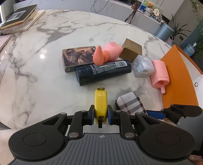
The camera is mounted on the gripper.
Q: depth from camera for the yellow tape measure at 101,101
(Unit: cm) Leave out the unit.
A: 13.9
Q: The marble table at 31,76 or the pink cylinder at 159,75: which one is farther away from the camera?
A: pink cylinder
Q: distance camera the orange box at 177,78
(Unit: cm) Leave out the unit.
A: 20.2
